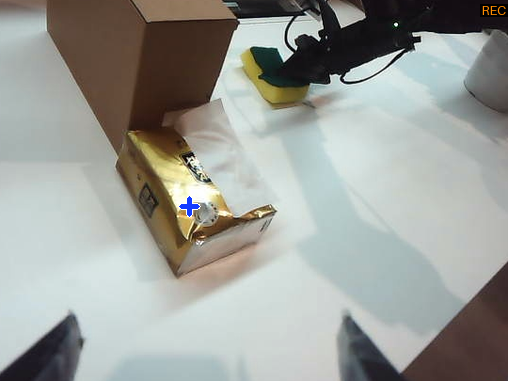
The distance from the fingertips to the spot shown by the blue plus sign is 28.0 centimeters.
